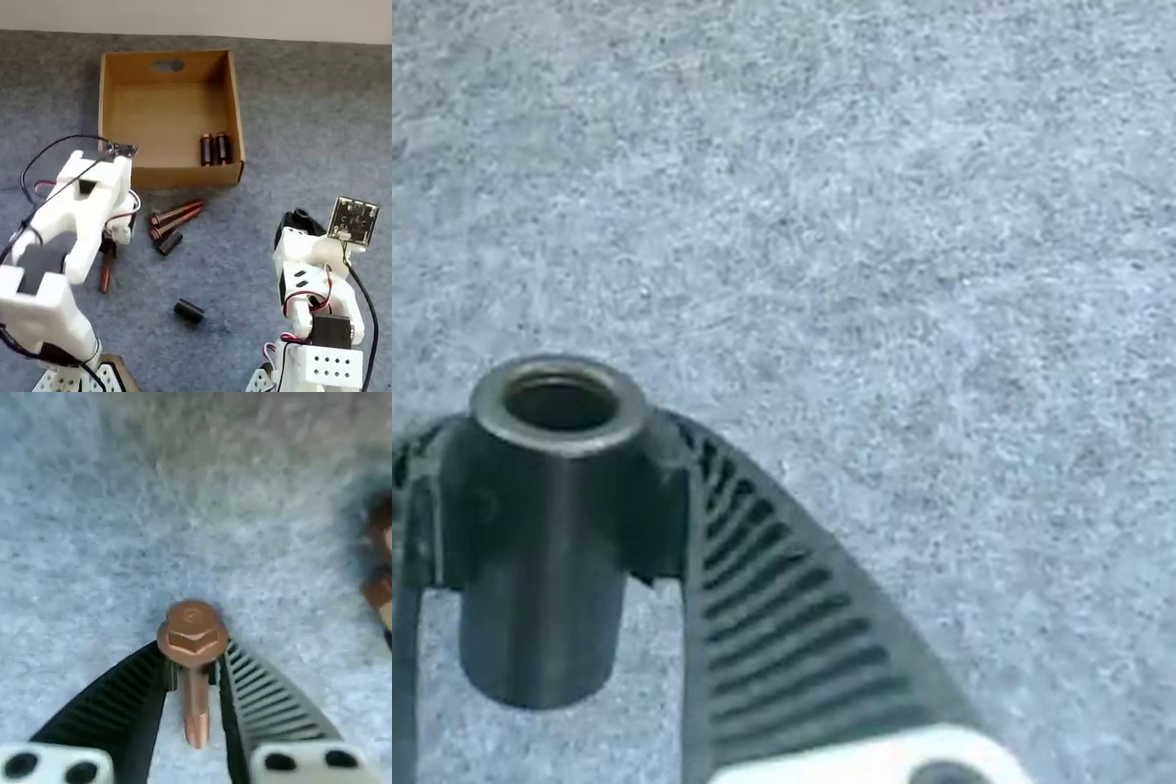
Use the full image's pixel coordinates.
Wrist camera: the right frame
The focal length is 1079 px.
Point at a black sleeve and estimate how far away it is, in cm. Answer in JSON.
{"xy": [544, 514], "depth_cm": 11.1}
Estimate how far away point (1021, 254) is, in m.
0.221
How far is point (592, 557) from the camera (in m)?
0.116
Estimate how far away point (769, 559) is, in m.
0.100
